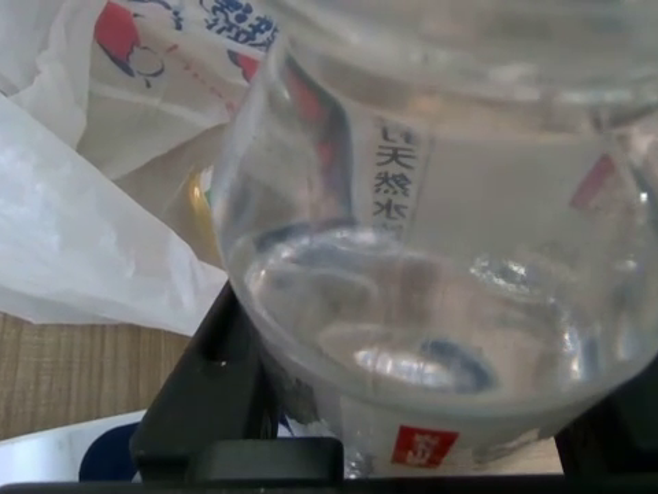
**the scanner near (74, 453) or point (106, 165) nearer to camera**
the scanner near (74, 453)

